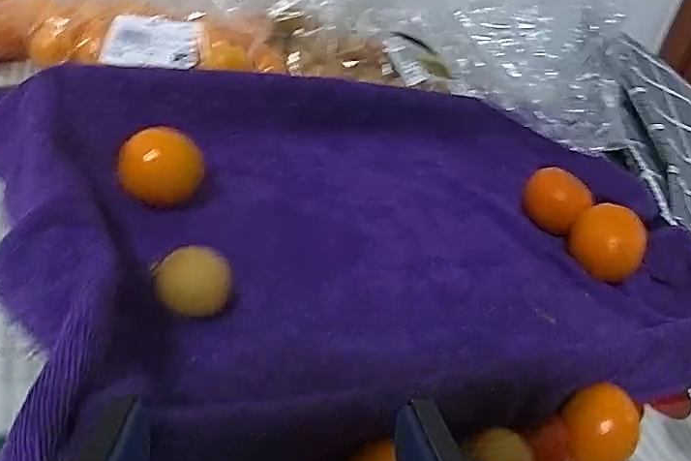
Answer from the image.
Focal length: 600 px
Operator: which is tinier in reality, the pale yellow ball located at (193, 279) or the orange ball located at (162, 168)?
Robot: pale yellow ball
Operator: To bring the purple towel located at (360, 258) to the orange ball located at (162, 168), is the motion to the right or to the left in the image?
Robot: left
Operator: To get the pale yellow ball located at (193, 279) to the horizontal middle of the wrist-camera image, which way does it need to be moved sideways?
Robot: right
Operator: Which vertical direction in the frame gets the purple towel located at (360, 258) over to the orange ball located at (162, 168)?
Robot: up
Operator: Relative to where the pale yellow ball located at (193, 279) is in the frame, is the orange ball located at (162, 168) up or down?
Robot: up
